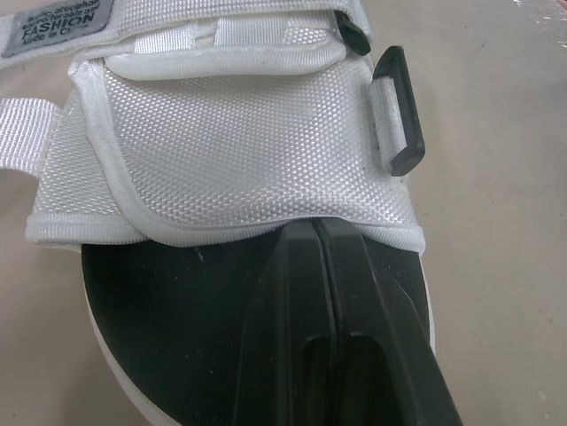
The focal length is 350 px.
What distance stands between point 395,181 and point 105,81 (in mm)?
97

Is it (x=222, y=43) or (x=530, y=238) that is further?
(x=530, y=238)

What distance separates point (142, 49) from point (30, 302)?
8.7 centimetres

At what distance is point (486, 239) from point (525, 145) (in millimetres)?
68

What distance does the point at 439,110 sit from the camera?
181 millimetres

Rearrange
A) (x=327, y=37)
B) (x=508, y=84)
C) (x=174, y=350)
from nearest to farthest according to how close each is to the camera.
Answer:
(x=174, y=350) < (x=327, y=37) < (x=508, y=84)

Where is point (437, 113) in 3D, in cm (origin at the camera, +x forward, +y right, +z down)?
(18.0, 7.9, -5.2)

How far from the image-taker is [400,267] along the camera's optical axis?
10.0 cm

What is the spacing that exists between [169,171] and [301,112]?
4.3cm

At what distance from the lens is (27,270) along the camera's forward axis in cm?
11.9

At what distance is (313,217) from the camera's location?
84 millimetres

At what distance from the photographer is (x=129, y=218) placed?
9.6 centimetres

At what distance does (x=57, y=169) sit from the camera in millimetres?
104

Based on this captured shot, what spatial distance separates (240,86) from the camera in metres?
0.111

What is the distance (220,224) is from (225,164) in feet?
0.063

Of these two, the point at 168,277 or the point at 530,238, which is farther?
the point at 530,238

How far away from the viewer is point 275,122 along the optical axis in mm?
105

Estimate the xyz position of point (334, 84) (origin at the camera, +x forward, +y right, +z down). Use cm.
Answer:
(11.0, 1.6, -4.1)

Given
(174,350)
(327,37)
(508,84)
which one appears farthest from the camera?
(508,84)

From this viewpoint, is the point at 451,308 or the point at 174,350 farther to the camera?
the point at 451,308

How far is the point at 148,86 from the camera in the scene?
0.366 feet

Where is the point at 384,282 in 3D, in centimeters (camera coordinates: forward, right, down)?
(6.4, 1.8, 1.3)

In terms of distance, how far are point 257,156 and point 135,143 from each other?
0.039m
